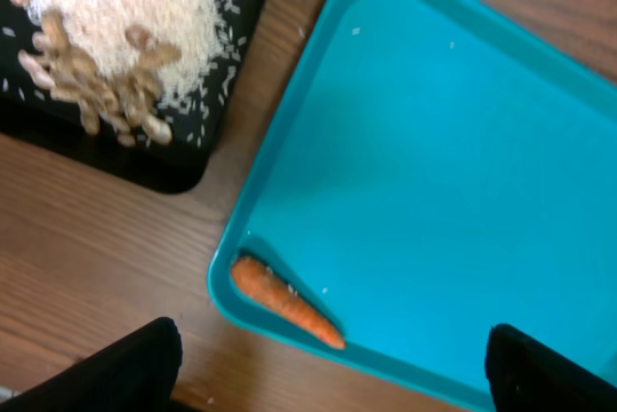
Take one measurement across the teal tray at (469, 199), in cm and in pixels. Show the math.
Actual span ≈ 30.9 cm
Edges: (410, 386), (554, 50)
Span in pixels = √((554 - 410)² + (386 - 50)²) = 366 px
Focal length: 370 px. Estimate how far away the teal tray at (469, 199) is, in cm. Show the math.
Distance from the camera = focal length × actual span / span in pixels = 370 × 30.9 / 366 = 31.2 cm
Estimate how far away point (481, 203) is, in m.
0.305
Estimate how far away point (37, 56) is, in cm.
24.8
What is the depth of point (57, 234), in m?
0.298
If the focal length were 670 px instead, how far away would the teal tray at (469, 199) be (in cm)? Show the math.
Distance from the camera = focal length × actual span / span in pixels = 670 × 30.9 / 366 = 56.6 cm
